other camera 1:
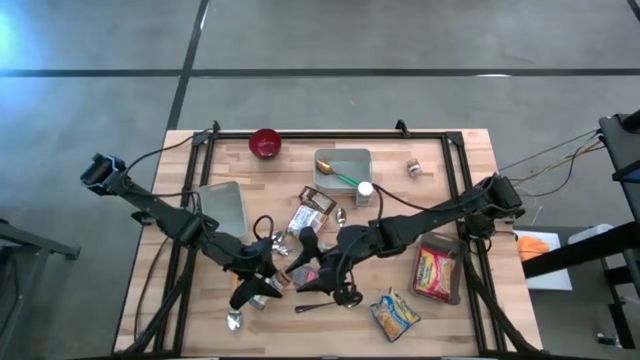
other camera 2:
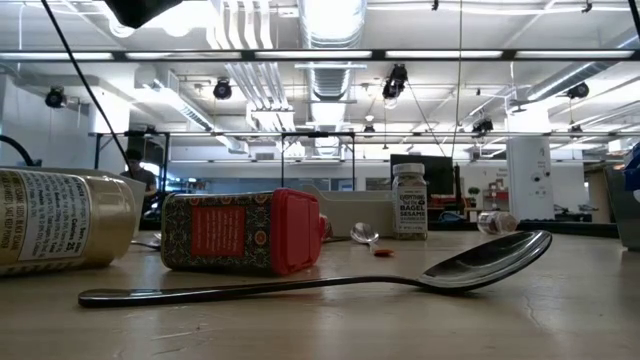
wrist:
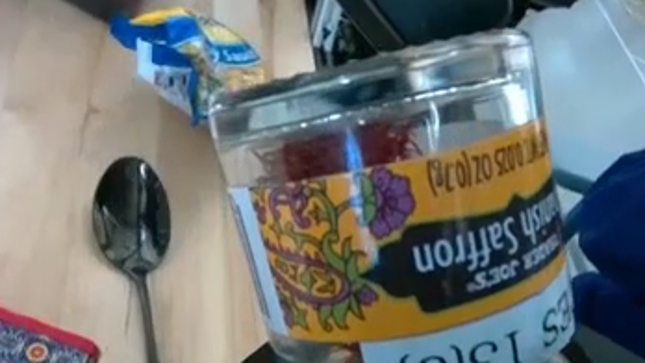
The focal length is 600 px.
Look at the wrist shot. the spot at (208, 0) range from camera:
547mm
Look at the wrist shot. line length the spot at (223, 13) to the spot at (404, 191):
516mm
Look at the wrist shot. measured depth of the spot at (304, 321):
69mm
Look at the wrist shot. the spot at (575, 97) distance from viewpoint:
3169mm
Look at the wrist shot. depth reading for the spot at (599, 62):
3651mm
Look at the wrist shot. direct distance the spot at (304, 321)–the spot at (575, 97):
3417mm
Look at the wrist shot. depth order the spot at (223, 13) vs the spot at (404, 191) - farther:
the spot at (223, 13)
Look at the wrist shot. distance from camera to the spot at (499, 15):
122mm
